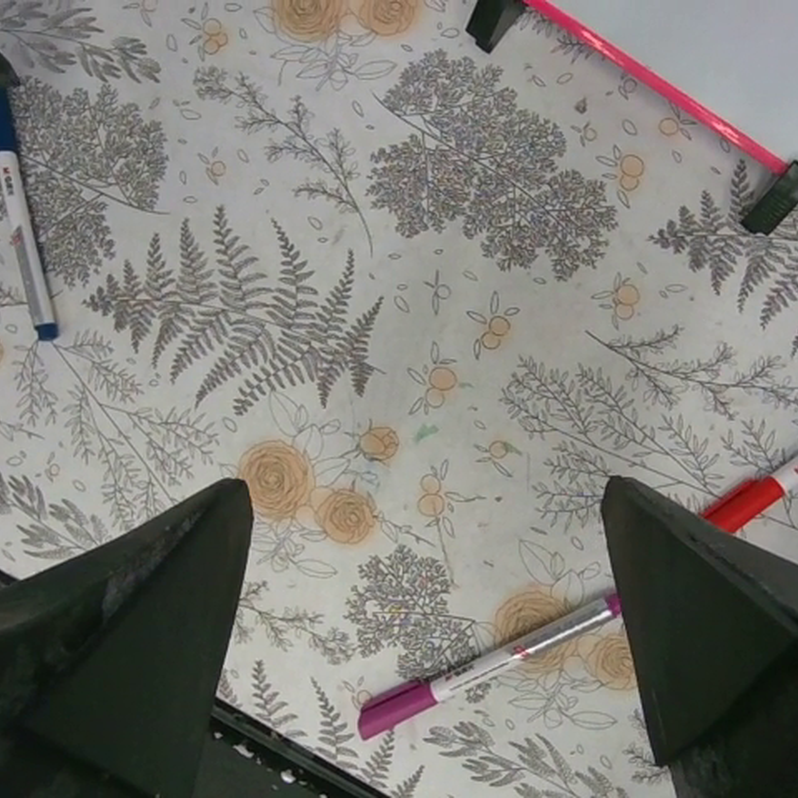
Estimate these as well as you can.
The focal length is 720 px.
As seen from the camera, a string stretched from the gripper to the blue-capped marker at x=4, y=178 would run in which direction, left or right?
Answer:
Left
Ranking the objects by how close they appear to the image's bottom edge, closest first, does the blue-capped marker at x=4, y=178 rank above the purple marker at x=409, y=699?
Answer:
No
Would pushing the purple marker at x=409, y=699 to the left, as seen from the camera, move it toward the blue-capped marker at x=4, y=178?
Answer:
Yes
